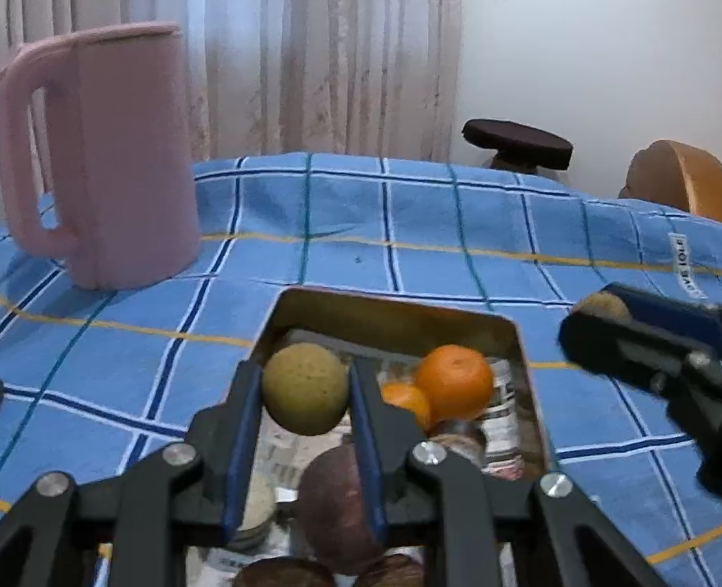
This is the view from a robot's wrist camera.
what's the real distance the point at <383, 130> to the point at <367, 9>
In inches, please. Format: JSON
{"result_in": 22.6}

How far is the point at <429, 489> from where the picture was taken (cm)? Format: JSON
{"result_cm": 7.6}

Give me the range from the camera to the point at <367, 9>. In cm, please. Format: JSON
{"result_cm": 141.3}

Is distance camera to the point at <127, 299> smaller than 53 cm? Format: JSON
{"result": true}

